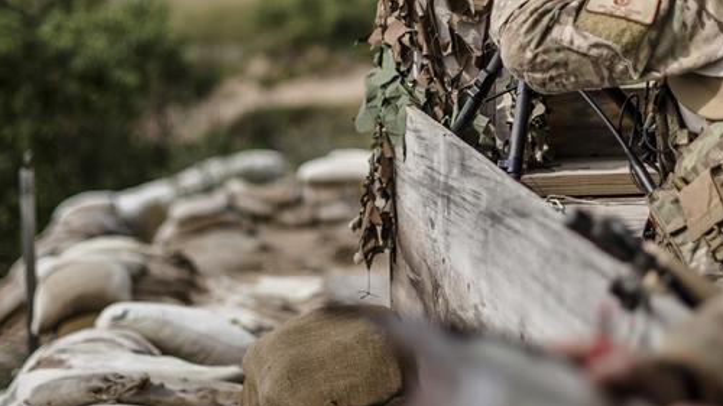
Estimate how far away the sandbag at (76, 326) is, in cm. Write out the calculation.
Opposite edges: (49, 330), (97, 314)
Actual size ≈ 33.3 cm
Apparent size = sqrt((97 - 49)^2 + (330 - 314)^2) = 51 px
Focal length ≈ 1080 px
Distance from the camera = focal length * actual size / apparent size = 1080 * 33.3 / 51 = 705.2 cm
